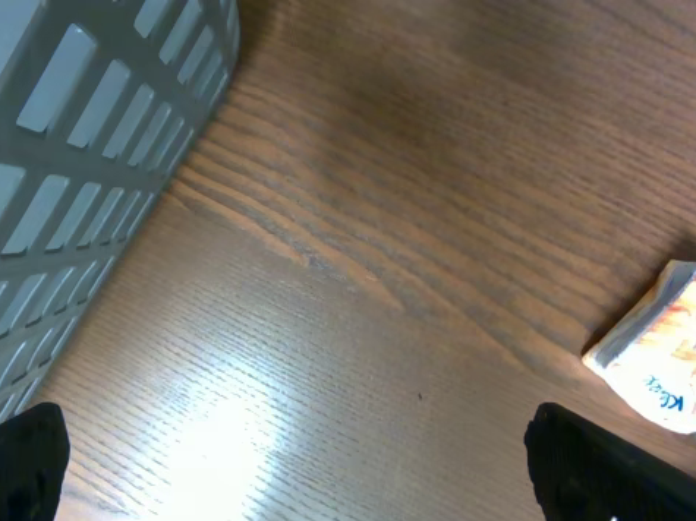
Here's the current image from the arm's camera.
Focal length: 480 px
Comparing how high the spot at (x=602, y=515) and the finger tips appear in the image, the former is lower.
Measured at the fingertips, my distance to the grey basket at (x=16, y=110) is 9.0 cm.
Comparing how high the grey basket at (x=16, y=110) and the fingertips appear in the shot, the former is higher.
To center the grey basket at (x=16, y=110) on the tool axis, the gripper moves 5.9 cm left and 5.7 cm up.
